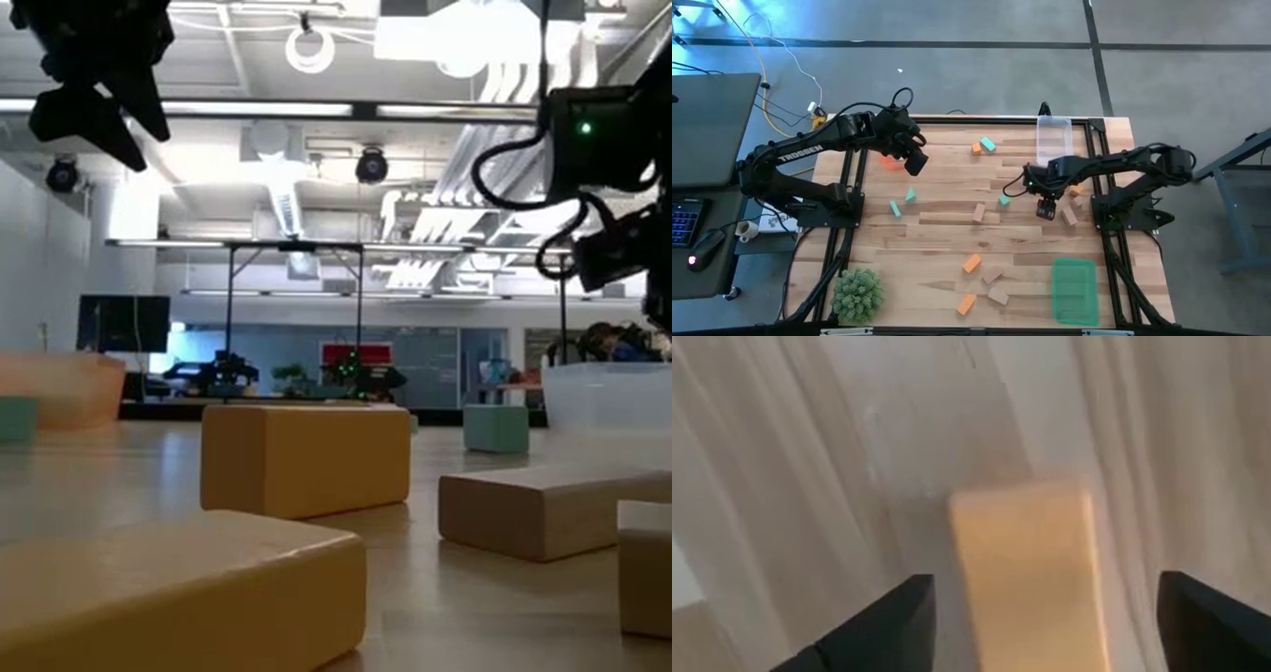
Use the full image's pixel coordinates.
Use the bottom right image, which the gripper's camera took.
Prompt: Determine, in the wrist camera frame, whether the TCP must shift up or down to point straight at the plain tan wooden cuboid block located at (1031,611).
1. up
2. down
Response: 2

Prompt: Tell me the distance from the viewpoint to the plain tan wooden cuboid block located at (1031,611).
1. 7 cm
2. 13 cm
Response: 2

